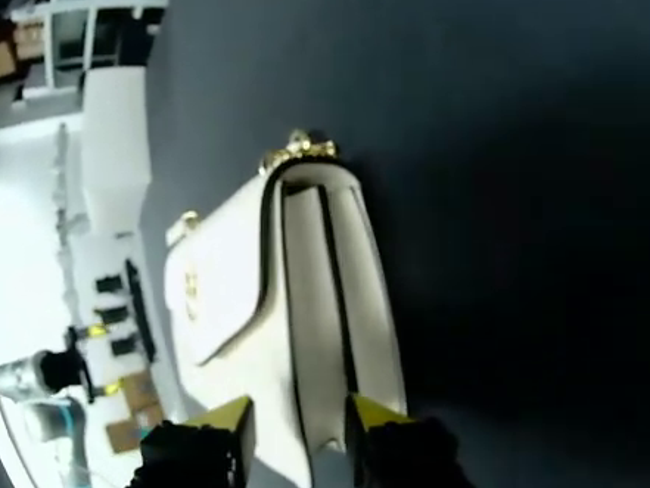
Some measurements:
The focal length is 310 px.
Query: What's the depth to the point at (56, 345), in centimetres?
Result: 188.1 cm
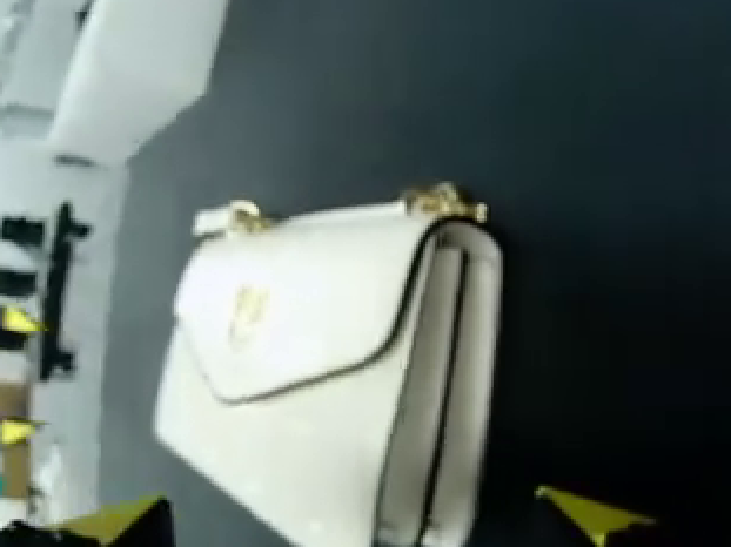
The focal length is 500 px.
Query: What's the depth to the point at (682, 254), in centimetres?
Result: 14.2 cm
